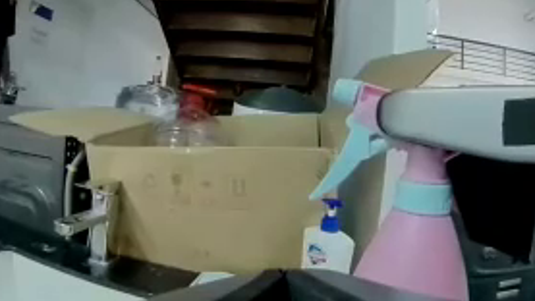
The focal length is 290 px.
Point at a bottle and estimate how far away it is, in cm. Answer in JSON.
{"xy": [325, 246], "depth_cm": 44.0}
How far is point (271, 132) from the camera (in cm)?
104.3
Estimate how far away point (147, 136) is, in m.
0.827
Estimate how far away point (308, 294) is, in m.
0.091
